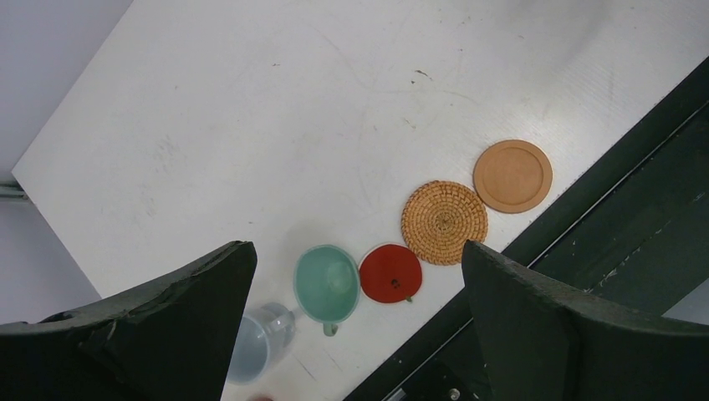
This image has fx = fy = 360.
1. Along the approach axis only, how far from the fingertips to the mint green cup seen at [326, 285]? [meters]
Only counting the approach direction, the mint green cup seen at [326, 285] is forward of the fingertip plane by 0.150m.
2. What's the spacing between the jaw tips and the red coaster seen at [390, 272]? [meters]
The Euclidean distance from the gripper fingertips to the red coaster seen at [390, 272] is 0.344m.
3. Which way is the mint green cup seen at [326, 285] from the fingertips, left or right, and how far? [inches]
The side-to-side move that centers the gripper on the mint green cup seen at [326, 285] is 1.7in to the left.
